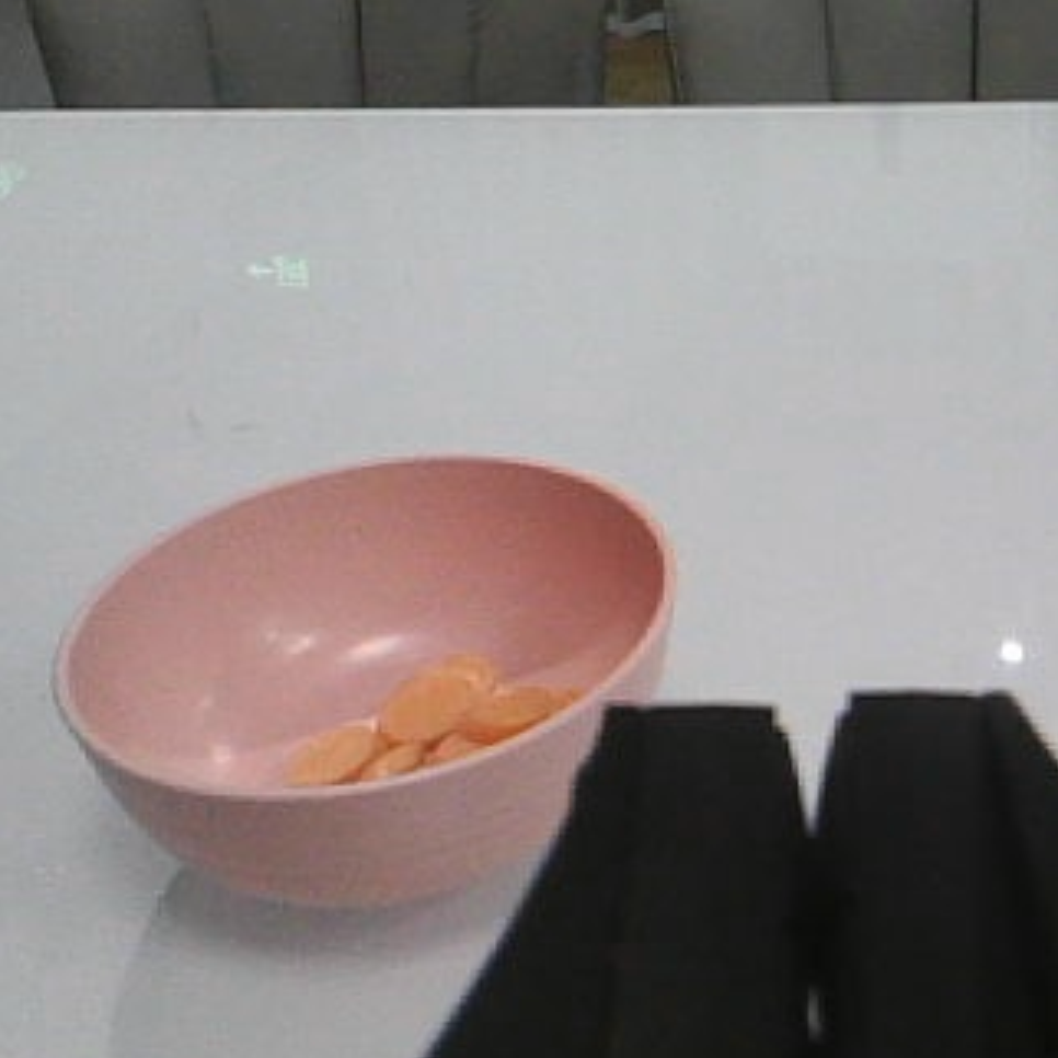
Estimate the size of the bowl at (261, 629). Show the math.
Real span ~ 12.6 cm
Edge pixels: (99, 775), (672, 583)
Span in the image = sqrt((672 - 99)**2 + (775 - 583)**2) = 604 px
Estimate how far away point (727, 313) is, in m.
0.65
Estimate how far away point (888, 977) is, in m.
0.08
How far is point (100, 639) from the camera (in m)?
0.36
